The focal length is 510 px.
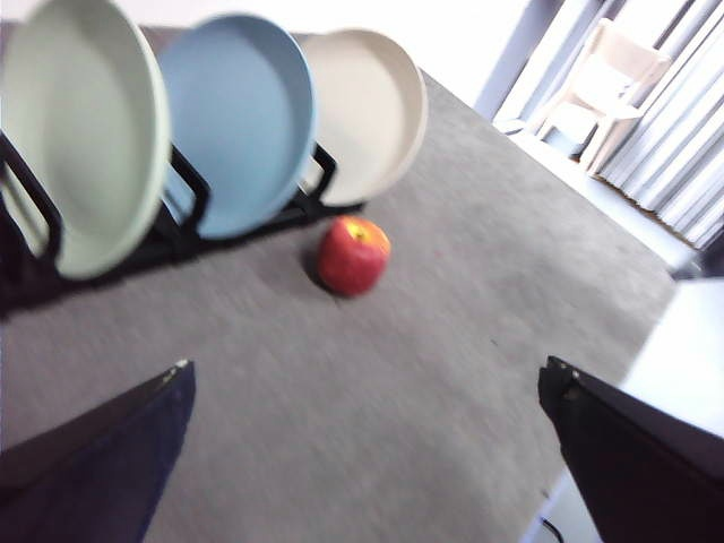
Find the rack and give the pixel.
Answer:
(171, 242)

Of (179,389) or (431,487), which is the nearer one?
(179,389)

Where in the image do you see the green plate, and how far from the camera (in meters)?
(79, 129), 0.404 meters

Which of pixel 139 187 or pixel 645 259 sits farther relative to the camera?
pixel 645 259

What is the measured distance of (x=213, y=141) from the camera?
487 millimetres

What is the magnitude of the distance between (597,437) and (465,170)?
2.481ft

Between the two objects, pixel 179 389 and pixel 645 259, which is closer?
pixel 179 389

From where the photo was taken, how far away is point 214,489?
0.342 metres

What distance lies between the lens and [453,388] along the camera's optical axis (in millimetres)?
489

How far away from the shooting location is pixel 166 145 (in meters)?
0.341

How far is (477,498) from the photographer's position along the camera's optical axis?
41.6cm

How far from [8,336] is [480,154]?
736 millimetres

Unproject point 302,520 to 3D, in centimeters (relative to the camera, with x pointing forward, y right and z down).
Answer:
(34.8, -4.6, 16.8)

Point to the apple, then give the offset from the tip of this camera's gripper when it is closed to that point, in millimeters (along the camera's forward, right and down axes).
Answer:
(353, 256), offset (343, -16, -42)

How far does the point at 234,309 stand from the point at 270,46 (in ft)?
0.774

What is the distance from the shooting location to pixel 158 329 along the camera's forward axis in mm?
412

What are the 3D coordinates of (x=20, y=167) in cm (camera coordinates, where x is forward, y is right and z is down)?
(38.8, -26.3, -7.8)

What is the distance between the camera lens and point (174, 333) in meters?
0.414

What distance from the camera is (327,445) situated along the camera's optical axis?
395 millimetres

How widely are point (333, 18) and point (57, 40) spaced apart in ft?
2.256
